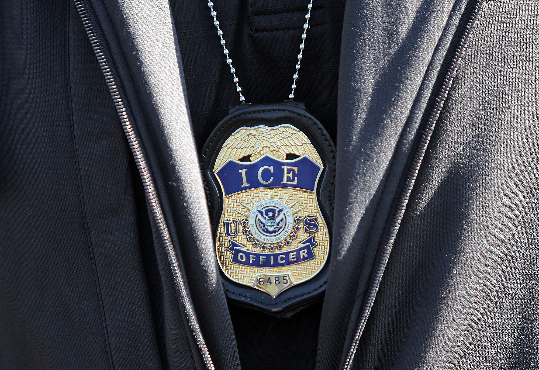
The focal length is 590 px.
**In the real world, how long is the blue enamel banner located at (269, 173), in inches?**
roughly 1.7 in

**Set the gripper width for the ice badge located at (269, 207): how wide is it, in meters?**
roughly 0.042 m

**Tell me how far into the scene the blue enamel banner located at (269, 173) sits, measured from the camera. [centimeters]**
roughly 24.6 cm

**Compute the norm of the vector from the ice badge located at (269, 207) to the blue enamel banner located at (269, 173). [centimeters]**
roughly 1.4 cm

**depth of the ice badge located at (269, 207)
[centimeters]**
roughly 24.5 cm

